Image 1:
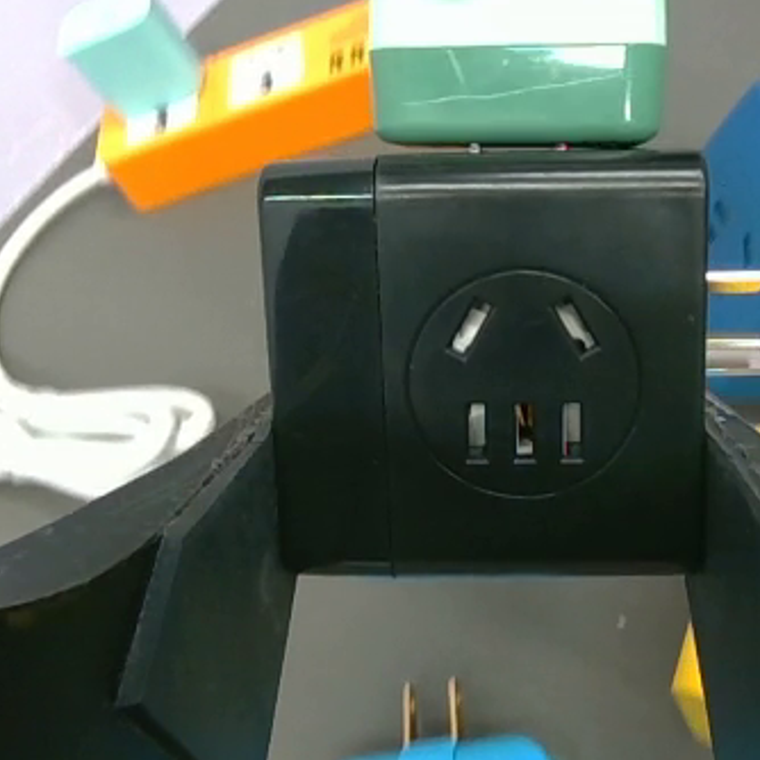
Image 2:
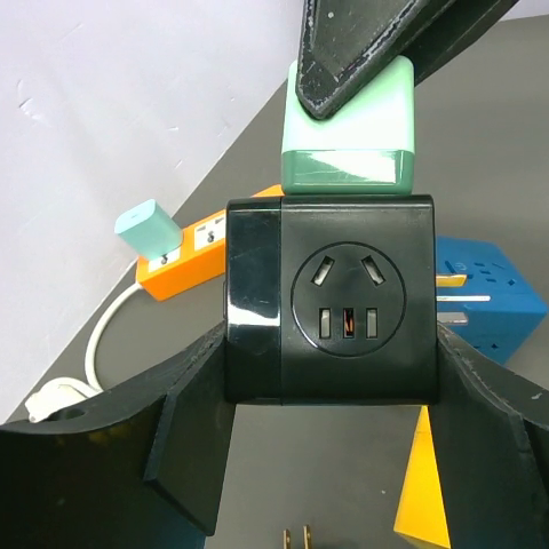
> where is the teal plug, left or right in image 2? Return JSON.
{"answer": "right"}
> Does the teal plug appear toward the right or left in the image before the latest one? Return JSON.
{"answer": "right"}
